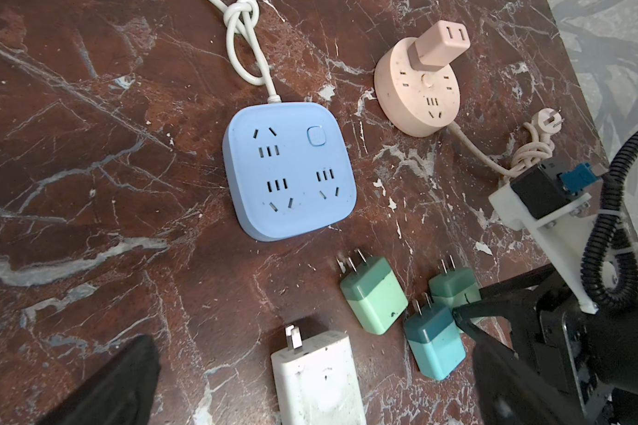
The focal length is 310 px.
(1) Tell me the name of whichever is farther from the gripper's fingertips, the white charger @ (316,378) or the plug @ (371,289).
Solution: plug
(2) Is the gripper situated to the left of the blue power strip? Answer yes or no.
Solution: no
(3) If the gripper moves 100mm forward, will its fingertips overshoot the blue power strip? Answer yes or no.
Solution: no
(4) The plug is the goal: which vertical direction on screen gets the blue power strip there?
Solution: down
